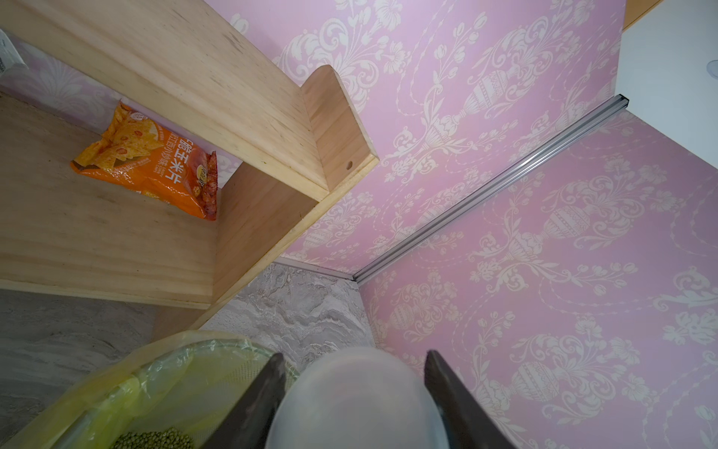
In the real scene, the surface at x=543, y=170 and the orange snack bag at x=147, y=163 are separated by 92.4 cm, point to point.
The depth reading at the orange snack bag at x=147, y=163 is 30.2 cm.
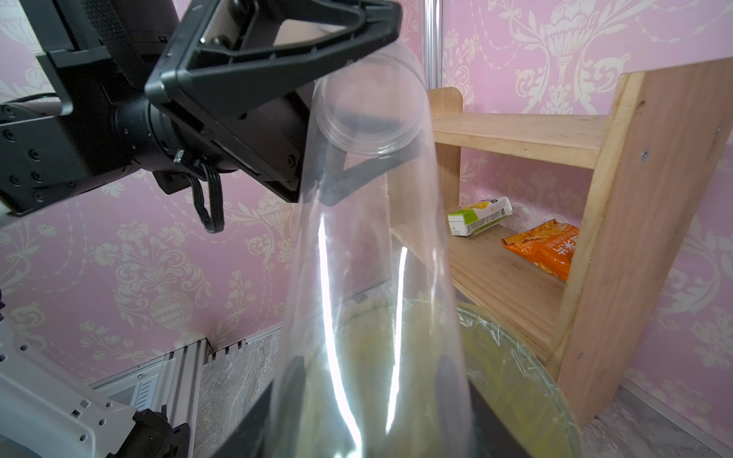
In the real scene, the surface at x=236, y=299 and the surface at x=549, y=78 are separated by 82.9 cm, point to point.
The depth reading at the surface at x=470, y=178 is 70.0 cm.
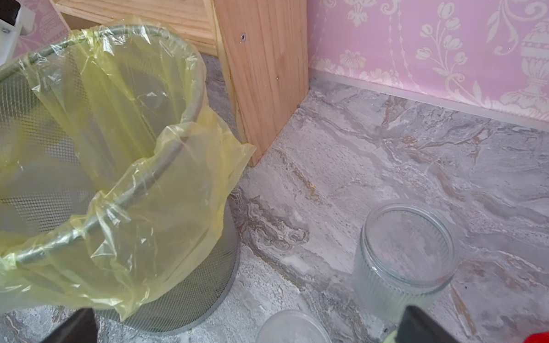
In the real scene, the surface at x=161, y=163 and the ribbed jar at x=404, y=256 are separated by 21.9 cm, point to point.
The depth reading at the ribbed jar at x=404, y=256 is 28.5 cm.
